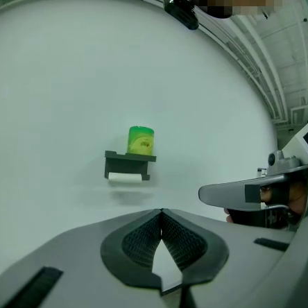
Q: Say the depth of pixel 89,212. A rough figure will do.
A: 339 mm
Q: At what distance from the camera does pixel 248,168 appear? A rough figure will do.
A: 869 mm
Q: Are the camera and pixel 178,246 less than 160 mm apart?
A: yes
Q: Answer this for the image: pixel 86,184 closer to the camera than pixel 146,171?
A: yes
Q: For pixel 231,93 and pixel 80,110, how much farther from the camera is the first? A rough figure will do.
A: 435 mm
